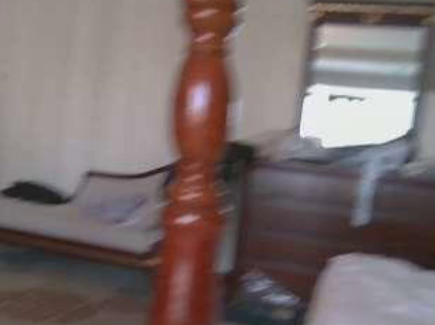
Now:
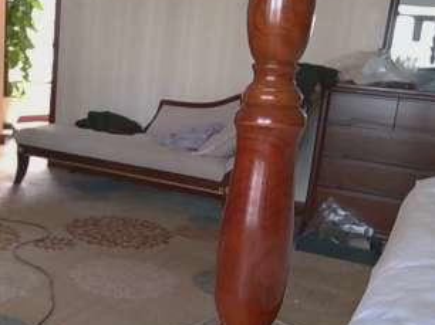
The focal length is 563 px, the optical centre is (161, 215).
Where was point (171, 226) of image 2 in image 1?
[97, 299]
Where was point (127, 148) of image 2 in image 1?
[52, 219]
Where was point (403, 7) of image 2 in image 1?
[312, 87]
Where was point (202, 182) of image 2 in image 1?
[128, 254]
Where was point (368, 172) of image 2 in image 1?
[288, 243]
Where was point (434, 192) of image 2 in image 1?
[349, 270]
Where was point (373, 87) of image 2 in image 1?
[289, 163]
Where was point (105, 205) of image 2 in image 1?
[29, 277]
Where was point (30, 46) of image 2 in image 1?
out of view
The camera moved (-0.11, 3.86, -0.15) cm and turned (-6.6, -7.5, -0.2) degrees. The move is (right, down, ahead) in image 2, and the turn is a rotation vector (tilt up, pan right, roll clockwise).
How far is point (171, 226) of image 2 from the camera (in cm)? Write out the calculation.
In image 1: (97, 299)
Lens distortion: small
Without the rotation = (97, 299) rotated by (6.6, 7.5, 0.2) degrees = (171, 233)
Parallax in y = 233 - 226 = 7 px, too small to triangulate
Depth: about 317.1 cm
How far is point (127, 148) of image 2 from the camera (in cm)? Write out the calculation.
In image 1: (52, 219)
Lens distortion: small
Without the rotation = (52, 219) rotated by (6.6, 7.5, 0.2) degrees = (127, 154)
Parallax in y = 154 - 148 = 6 px, too small to triangulate
Depth: about 337.6 cm
